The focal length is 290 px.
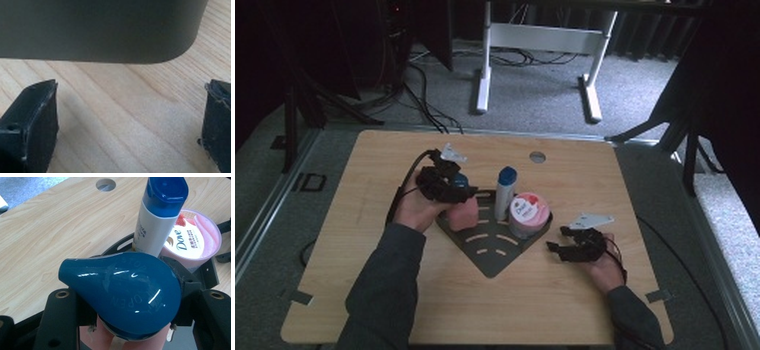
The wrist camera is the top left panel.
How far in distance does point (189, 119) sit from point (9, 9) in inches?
3.08

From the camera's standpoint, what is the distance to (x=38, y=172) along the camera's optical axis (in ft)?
0.237

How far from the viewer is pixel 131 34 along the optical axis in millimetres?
109

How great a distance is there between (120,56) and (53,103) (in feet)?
0.144

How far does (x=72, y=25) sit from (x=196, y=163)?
67mm

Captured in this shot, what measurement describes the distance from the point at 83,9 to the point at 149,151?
56 millimetres

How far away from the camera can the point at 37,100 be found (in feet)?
0.256

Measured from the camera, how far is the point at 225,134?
3.17 inches

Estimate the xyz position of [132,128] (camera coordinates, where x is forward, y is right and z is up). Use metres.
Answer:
(0.110, 0.006, -0.016)

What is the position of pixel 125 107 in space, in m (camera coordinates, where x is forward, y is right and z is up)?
(0.115, 0.004, -0.008)

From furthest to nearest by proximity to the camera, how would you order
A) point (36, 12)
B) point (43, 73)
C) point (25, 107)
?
1. point (43, 73)
2. point (36, 12)
3. point (25, 107)

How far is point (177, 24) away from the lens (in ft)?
0.353

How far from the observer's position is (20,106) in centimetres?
7.5

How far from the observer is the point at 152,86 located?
0.394ft

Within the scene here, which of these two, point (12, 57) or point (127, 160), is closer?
point (127, 160)

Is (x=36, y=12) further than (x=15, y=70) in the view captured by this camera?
No

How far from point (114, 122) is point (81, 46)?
0.109 ft

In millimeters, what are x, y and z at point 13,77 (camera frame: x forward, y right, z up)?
(121, -44, 4)

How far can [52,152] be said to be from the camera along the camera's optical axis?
8.7cm

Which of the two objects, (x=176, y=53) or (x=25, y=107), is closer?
(x=25, y=107)

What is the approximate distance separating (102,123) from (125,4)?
0.148 feet

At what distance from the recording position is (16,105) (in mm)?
75

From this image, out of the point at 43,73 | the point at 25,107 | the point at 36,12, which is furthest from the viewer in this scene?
the point at 43,73
